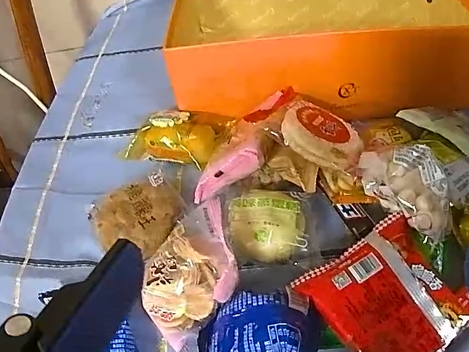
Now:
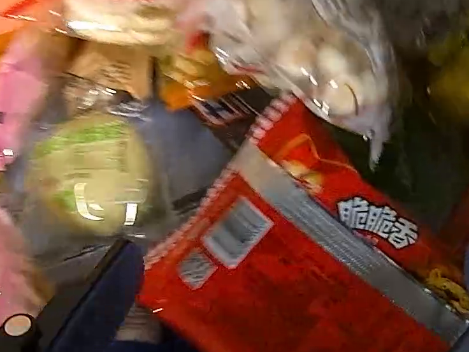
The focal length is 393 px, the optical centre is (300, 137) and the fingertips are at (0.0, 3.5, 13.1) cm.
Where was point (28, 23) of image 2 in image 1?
[260, 130]
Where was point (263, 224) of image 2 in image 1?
[378, 266]
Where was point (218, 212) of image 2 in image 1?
[357, 258]
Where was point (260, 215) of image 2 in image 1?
[378, 262]
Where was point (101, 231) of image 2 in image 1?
[265, 257]
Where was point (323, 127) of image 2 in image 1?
[411, 231]
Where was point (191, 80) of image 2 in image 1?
[342, 191]
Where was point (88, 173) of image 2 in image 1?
[277, 224]
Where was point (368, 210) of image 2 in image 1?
[423, 270]
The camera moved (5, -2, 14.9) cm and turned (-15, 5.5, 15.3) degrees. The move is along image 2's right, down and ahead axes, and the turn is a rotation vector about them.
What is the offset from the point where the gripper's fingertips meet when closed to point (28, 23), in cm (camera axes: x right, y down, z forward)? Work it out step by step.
Same point in image 1: (260, 130)
Lens distortion: too large to triangulate
Depth ≈ 13.8 cm
Right of the camera ≈ -12.1 cm
Down from the camera ≈ -5.0 cm
Offset = (right, down, depth) - fingertips = (-12.1, -5.0, 13.8) - (0.0, 3.5, 13.1) = (-12.1, -8.5, 0.7) cm
Between the fingers? no
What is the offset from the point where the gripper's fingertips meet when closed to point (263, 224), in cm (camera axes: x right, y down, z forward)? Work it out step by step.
Same point in image 1: (378, 266)
Lens distortion: too large to triangulate
Depth ≈ 11.1 cm
Right of the camera = (x - centre x) · depth / focal length = (263 - 300) · 11.1 / 393 = -1.0 cm
Down from the camera = (y - centre y) · depth / focal length = (224 - 137) · 11.1 / 393 = 2.5 cm
Offset = (right, down, depth) - fingertips = (-1.0, 2.5, 11.1) - (0.0, 3.5, 13.1) = (-1.0, -1.0, -2.0) cm
Between the fingers? maybe
